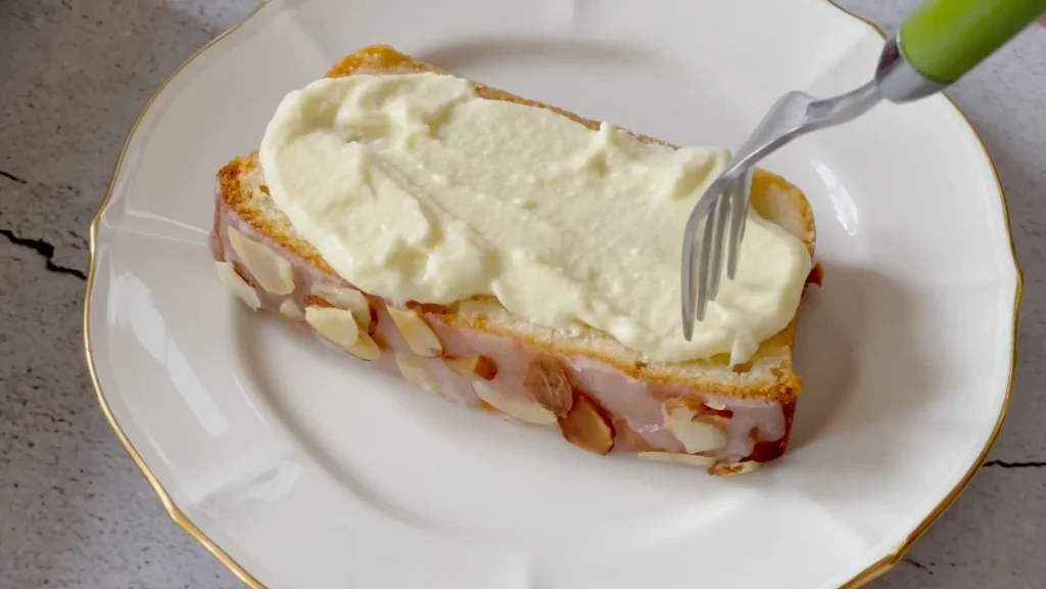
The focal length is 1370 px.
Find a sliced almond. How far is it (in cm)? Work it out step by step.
Position in the image: (514, 405)
Endpoints: (472, 386), (555, 422)
Size in pixels = √((555 − 472)² + (422 − 386)²) = 90 px
True size ≈ 1.6 cm
Depth = focal length × true size ÷ size in pixels = 1370 × 1.6 ÷ 90 = 24.4 cm
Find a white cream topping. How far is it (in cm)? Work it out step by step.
Position in the image: (516, 212)
Endpoints: (265, 136), (796, 296)
Size in pixels = √((796 − 265)² + (296 − 136)²) = 555 px
True size ≈ 9.9 cm
Depth = focal length × true size ÷ size in pixels = 1370 × 9.9 ÷ 555 = 24.4 cm
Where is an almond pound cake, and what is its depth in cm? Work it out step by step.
Position in the image: (517, 260)
Endpoints: (236, 160), (801, 381)
Size in pixels = √((801 − 236)² + (381 − 160)²) = 607 px
True size ≈ 10.8 cm
Depth = focal length × true size ÷ size in pixels = 1370 × 10.8 ÷ 607 = 24.4 cm
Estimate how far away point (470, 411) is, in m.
0.258
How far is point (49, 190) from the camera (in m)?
0.284
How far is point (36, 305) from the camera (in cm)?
27.0
